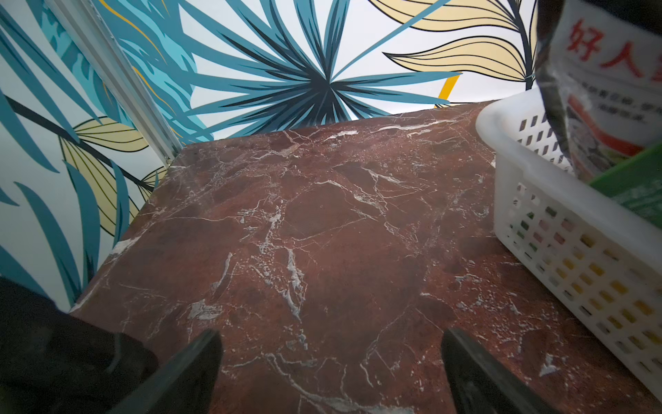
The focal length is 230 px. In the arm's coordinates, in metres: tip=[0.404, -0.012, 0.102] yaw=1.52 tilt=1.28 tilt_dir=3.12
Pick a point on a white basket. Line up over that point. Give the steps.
White basket: at (587, 246)
Going straight down, the gripper lands at: (343, 387)
Gap right in the image ≈ 0.143 m
Gap up in the image ≈ 0.044 m
Image right, in the arm's axes = (cos(yaw), sin(yaw)) = (cos(1.52), sin(1.52)) = (0.051, 0.999)
Image up, in the arm's axes = (-sin(yaw), cos(yaw)) = (-0.999, 0.051)
Move = gap right * image right + gap up * image up = 0.143 * (0.051, 0.999) + 0.044 * (-0.999, 0.051) = (-0.037, 0.145) m
New position = tip + move = (0.404, -0.012) + (-0.037, 0.145) = (0.367, 0.133) m
Length of the move = sqrt((-0.037)^2 + 0.145^2) = 0.150 m
Lined up already (within 0.02 m)? 0.150 >= 0.02, so no
